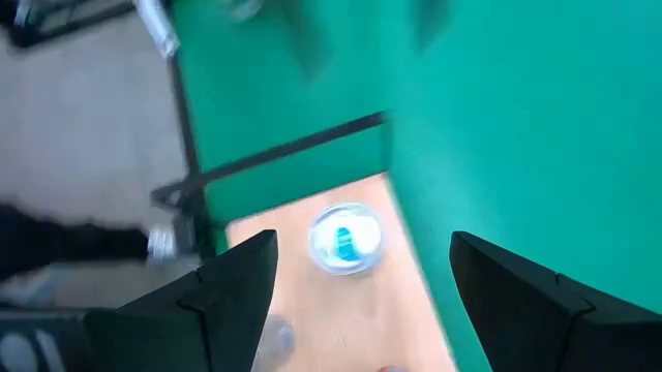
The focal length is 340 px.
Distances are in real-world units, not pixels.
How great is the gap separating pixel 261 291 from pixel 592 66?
53.3 cm

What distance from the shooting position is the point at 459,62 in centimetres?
46.4

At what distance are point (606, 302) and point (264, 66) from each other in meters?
0.51

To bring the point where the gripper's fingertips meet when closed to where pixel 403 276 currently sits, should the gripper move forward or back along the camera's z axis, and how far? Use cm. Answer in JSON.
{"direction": "forward", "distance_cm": 24.4}

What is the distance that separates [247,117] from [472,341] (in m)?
0.40

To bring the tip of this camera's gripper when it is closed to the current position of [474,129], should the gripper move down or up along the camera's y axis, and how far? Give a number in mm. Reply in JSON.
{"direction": "up", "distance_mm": 95}

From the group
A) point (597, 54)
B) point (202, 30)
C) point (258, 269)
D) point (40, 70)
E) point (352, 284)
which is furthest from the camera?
point (40, 70)

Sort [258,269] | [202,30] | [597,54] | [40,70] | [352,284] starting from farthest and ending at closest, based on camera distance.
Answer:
[40,70]
[202,30]
[597,54]
[352,284]
[258,269]

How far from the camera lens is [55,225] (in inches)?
34.94

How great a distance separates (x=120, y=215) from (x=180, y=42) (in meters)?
1.12

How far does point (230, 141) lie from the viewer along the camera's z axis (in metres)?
0.47

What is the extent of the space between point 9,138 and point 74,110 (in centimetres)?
34.5

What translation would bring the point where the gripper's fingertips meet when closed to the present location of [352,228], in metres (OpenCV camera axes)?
(0.003, 0.011, 0.135)

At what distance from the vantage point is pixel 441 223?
40.5 cm

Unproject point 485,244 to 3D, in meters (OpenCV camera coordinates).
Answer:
(0.043, 0.016, 0.093)

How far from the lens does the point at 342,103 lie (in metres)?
0.47

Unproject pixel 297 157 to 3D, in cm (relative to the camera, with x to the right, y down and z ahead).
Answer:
(-4.9, -4.2, 45.4)

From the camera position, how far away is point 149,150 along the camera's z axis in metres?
1.47

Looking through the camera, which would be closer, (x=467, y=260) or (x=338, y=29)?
(x=467, y=260)

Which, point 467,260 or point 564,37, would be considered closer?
point 467,260

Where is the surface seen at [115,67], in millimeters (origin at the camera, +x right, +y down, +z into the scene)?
(-1082, -597, 1636)

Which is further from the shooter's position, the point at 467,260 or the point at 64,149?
the point at 64,149

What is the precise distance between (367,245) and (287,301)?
162 mm

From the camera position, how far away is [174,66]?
52.9cm

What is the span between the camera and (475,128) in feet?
1.42

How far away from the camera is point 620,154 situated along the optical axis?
39.9 cm

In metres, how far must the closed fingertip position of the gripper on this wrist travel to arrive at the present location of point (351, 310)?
0.27
